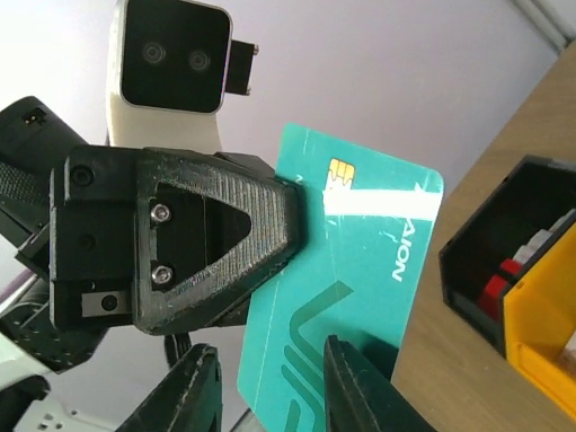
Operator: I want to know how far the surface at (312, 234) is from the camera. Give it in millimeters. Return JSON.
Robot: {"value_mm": 108}
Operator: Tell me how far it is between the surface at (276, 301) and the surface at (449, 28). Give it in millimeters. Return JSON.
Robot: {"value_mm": 724}
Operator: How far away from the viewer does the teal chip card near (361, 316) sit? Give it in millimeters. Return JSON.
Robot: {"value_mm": 95}
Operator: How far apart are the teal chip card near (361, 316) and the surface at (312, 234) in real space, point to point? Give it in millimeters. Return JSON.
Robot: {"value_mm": 23}
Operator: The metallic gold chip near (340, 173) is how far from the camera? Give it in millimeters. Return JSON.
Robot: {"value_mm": 98}
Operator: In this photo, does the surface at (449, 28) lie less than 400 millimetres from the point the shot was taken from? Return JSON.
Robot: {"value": false}
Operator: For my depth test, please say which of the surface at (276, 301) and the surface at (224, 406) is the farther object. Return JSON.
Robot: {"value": "surface at (224, 406)"}
